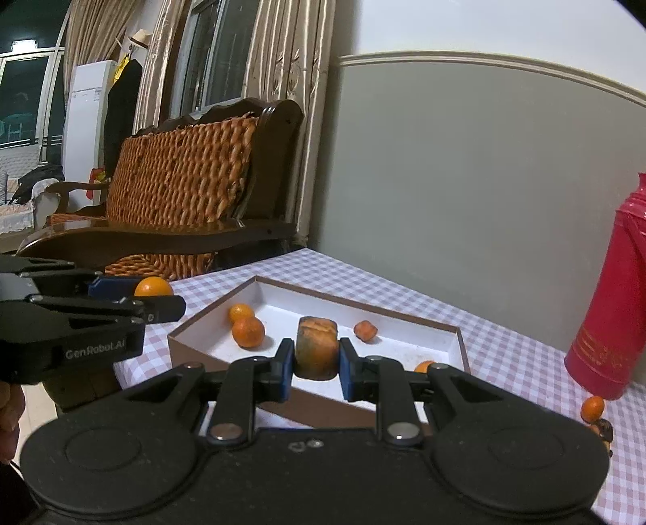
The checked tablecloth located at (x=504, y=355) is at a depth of 41.3cm.
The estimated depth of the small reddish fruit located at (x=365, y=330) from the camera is 41.4cm.
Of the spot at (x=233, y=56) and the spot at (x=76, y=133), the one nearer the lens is the spot at (x=233, y=56).
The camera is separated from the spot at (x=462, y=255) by 59.2cm.
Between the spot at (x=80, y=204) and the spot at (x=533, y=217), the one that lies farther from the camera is the spot at (x=80, y=204).
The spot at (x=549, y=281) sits 46.5cm from the camera.
